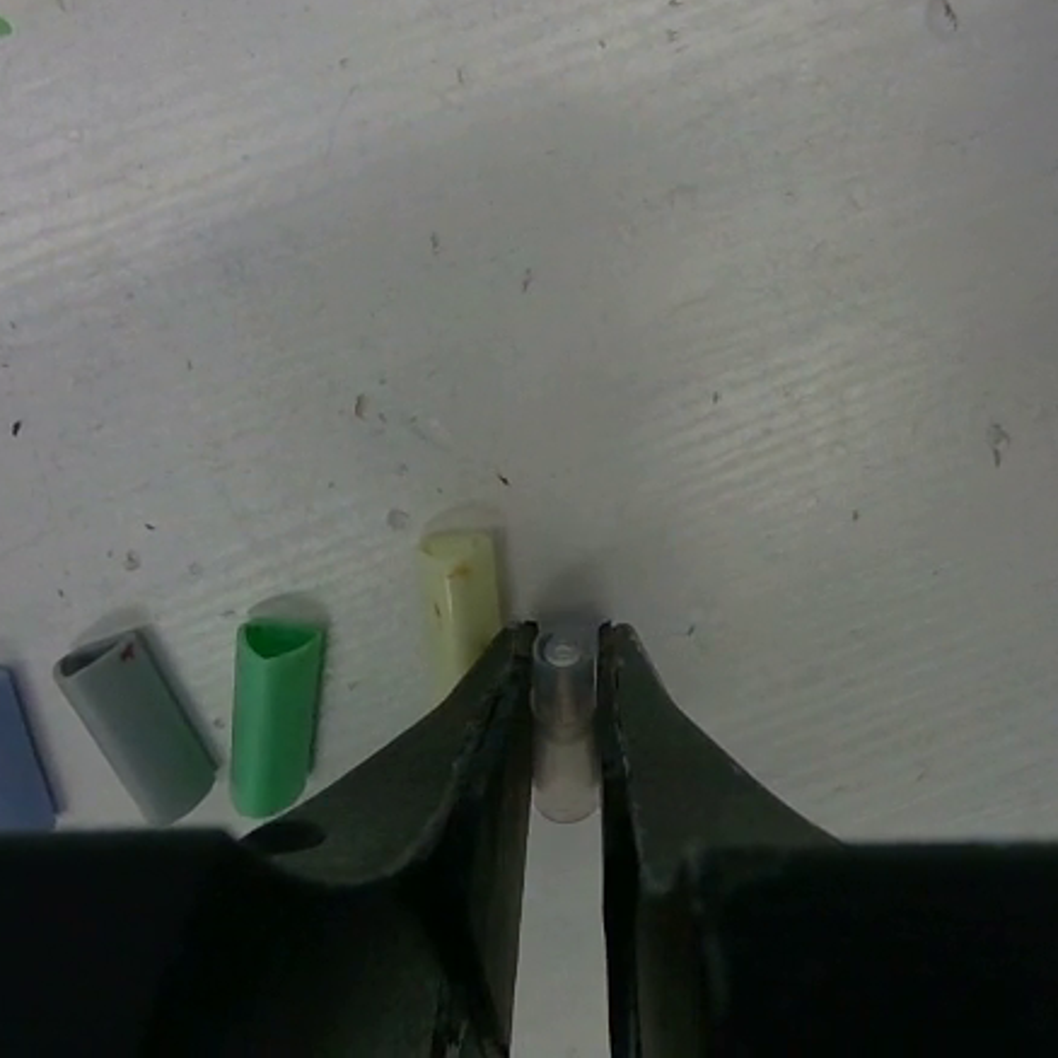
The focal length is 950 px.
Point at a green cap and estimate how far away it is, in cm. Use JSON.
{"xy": [276, 648], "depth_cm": 14.8}
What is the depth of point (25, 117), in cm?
12.6
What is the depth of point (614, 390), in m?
0.145
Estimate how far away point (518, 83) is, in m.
0.130
